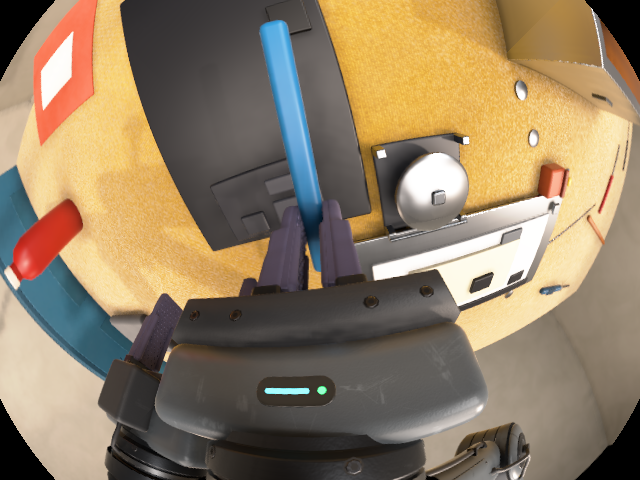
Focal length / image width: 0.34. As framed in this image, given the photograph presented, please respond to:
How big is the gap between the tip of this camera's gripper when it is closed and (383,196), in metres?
0.118

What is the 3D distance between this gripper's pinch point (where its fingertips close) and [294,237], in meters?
0.042

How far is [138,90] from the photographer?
14.0 cm

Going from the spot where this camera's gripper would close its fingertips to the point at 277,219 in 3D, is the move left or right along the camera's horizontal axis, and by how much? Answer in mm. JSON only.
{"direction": "left", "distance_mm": 44}

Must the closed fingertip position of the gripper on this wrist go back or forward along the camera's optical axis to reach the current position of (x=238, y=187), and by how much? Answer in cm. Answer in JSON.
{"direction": "forward", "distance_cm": 6.4}

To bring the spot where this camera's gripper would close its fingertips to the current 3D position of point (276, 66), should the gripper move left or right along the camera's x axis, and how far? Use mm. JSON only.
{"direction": "left", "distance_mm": 19}

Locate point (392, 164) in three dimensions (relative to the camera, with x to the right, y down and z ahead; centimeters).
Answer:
(7.8, -8.1, 21.3)

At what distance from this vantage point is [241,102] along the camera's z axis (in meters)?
0.170

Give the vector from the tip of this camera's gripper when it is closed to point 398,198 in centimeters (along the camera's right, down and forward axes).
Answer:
(8.2, -2.7, 4.8)

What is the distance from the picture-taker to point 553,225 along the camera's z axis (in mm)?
249

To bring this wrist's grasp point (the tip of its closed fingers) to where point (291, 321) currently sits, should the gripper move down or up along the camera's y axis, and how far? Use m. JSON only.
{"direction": "down", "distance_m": 0.038}

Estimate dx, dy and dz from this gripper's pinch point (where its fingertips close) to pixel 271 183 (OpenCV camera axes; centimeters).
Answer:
(-4.5, -4.3, 5.8)

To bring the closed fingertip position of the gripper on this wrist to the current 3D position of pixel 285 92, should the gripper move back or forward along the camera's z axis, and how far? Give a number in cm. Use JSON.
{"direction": "back", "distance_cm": 5.7}

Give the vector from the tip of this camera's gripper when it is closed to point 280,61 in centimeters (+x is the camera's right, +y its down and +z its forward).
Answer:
(-1.7, -8.0, -6.7)

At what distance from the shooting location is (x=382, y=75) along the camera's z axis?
16.3 centimetres

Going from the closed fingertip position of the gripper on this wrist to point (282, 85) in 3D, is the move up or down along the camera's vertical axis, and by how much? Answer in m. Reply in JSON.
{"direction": "up", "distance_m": 0.069}

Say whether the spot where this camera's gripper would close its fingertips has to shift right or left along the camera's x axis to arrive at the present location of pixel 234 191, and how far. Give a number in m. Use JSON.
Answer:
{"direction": "left", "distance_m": 0.089}

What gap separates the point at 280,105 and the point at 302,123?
1.6 cm

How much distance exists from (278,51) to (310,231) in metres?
0.116
